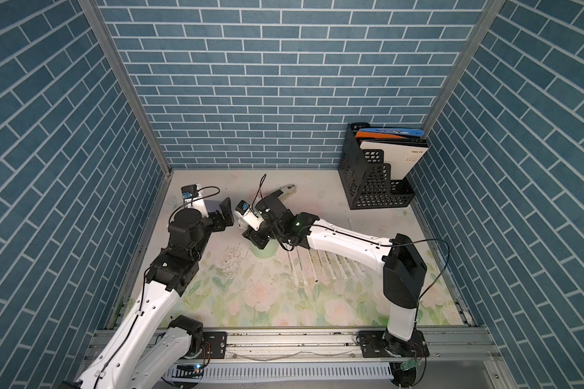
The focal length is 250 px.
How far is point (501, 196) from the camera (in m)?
0.729
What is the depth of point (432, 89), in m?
0.956
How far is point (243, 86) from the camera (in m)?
0.946
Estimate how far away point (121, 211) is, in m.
0.912
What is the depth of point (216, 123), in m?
1.069
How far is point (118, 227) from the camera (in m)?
0.882
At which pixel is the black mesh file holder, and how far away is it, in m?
(366, 182), 0.941 m
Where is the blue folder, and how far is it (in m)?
(403, 132), 0.965 m
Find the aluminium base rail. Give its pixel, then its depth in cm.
(468, 345), 77.2 cm
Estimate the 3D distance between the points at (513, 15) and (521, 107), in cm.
27.3
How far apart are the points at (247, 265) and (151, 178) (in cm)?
61.5
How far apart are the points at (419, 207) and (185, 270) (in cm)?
107.3
